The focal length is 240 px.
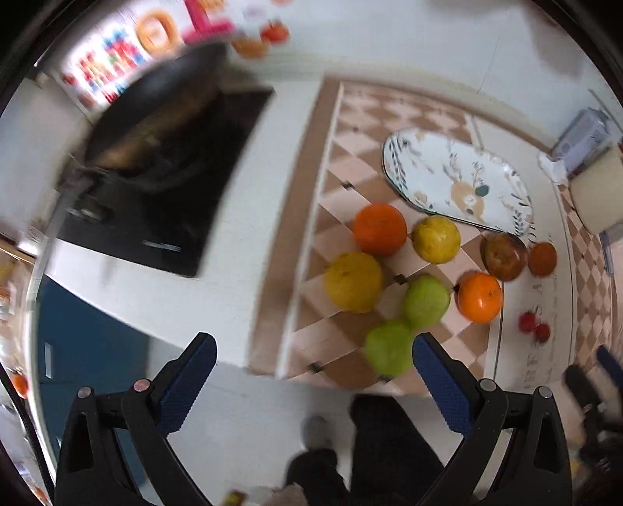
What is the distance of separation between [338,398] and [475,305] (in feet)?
2.869

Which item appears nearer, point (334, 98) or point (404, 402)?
point (334, 98)

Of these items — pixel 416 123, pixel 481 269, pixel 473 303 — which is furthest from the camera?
pixel 416 123

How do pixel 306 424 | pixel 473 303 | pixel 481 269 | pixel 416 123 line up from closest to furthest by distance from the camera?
pixel 473 303 → pixel 481 269 → pixel 416 123 → pixel 306 424

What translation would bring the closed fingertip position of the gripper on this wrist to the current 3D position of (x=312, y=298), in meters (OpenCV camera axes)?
(-0.001, 0.004, 0.139)

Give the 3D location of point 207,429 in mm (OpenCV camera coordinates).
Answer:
(-521, 814, 885)

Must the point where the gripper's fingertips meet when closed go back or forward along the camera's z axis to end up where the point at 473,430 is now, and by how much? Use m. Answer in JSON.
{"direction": "back", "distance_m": 0.085}

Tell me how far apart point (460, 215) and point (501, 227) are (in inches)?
3.07

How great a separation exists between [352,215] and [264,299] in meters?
0.149

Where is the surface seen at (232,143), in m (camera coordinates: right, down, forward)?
(-0.134, -0.200, 0.341)

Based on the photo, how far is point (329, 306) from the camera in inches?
10.46

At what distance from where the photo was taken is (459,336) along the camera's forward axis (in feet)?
0.799

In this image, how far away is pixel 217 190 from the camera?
1.035 ft

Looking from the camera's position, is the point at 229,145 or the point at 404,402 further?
the point at 404,402

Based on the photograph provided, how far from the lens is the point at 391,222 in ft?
0.796

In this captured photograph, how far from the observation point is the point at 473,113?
34.6 cm

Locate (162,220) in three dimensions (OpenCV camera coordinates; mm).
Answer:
(-231, -68, 309)

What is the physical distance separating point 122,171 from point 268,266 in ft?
0.798

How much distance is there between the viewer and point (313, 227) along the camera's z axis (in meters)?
0.293

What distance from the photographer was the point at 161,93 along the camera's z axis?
29.1cm

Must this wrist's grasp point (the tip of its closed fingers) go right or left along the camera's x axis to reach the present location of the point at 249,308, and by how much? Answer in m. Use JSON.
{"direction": "left", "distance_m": 0.075}

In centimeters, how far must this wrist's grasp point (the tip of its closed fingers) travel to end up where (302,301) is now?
13.9

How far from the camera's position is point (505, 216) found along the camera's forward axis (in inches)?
10.74

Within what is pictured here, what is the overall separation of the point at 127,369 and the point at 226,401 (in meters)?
0.495

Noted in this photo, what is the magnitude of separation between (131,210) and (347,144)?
0.382 metres

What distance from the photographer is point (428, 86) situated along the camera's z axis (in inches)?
13.38

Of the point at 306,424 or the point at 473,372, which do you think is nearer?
the point at 473,372
